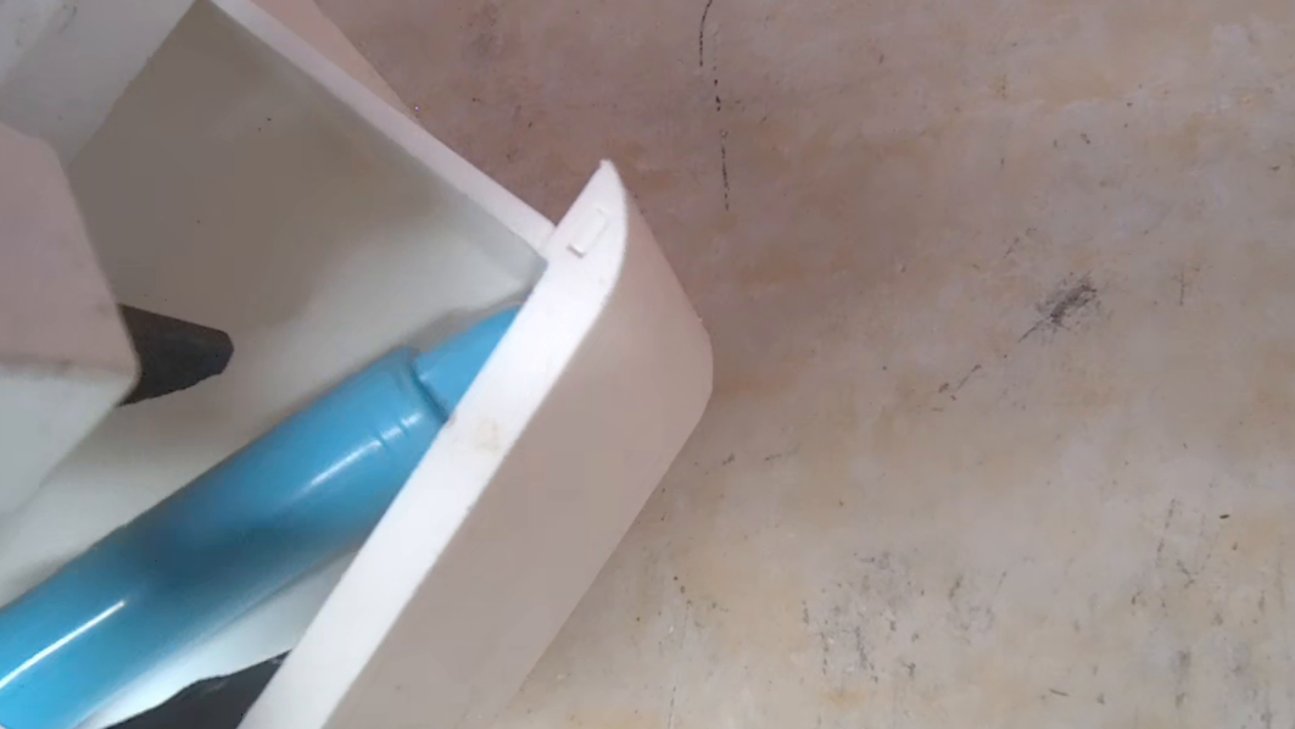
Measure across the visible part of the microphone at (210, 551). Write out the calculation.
Physical span: about 3.5 cm
Opposite edges: (171, 495), (251, 611)
Apparent span = sqrt((251 - 171)^2 + (611 - 495)^2) = 141 px
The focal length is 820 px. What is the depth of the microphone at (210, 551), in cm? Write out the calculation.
Depth = focal length * physical span / apparent span = 820 * 3.5 / 141 = 20.4 cm
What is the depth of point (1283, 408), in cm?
29.8
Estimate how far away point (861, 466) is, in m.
0.343
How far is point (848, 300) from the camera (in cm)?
36.4
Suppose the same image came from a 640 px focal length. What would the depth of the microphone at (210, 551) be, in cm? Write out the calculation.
Depth = focal length * physical span / apparent span = 640 * 3.5 / 141 = 15.9 cm
